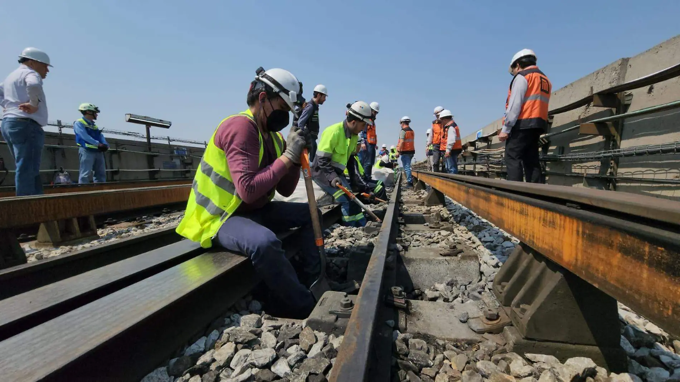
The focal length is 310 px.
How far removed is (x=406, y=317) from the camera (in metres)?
1.79

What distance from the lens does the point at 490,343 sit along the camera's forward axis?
1.56 m

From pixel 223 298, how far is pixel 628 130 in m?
6.49

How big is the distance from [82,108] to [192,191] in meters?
6.76

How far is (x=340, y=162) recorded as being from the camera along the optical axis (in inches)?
203

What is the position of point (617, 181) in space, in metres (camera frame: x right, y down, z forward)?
(4.62, -0.15, 5.22)

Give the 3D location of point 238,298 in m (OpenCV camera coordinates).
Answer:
(-0.65, 0.69, 2.00)

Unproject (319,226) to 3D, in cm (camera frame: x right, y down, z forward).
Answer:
(-19, 32, 278)

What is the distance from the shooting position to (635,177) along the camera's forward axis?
453cm

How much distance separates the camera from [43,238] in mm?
3785

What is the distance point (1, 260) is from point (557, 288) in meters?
4.29

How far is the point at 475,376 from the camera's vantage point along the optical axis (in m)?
1.33

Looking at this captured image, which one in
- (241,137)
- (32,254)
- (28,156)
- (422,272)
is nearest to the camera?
(241,137)

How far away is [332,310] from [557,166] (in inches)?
290

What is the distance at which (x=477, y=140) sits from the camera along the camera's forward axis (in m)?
13.3

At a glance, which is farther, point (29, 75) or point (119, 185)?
point (119, 185)

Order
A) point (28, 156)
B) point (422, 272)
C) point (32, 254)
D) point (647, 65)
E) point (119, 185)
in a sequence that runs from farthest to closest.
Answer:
point (119, 185)
point (647, 65)
point (28, 156)
point (32, 254)
point (422, 272)

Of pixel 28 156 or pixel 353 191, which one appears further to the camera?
pixel 353 191

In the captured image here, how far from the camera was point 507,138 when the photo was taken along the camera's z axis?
4.83m

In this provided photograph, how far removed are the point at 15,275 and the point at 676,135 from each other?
23.3ft

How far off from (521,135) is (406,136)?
7210mm

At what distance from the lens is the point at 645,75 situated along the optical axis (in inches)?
195
